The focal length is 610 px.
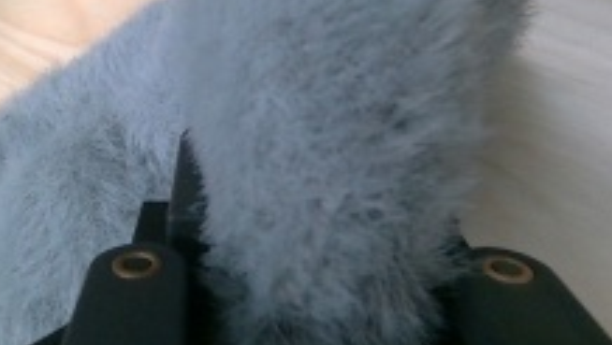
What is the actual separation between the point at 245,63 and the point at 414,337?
3.7 cm

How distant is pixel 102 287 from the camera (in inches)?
2.61

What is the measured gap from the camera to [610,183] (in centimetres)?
13.8

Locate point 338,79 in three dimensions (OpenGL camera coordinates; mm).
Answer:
(3, 11, -70)

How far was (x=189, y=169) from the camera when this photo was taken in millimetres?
83

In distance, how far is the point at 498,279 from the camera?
0.074 metres

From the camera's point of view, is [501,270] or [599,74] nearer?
[501,270]

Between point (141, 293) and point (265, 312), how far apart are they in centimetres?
1.4

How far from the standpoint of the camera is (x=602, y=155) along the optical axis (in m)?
0.140

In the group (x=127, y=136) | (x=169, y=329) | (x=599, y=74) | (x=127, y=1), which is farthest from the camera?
(x=127, y=1)

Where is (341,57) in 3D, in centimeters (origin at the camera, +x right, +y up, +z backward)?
(0.4, 1.3, -7.0)

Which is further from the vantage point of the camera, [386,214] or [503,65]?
[503,65]

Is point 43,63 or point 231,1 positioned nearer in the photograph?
point 231,1

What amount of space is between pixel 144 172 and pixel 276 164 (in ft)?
0.156

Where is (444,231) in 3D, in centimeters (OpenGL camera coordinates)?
(1.6, -0.7, -7.3)

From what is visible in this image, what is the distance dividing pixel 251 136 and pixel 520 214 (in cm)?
8.9

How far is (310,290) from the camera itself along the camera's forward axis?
0.229ft

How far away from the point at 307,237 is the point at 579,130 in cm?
9.5

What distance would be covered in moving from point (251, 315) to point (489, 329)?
0.026 metres

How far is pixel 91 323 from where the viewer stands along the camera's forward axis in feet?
0.197

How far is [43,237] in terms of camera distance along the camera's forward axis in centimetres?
11.2

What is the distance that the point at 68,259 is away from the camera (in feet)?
0.360

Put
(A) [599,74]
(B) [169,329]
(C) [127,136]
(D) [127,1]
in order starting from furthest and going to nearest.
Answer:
(D) [127,1]
(A) [599,74]
(C) [127,136]
(B) [169,329]
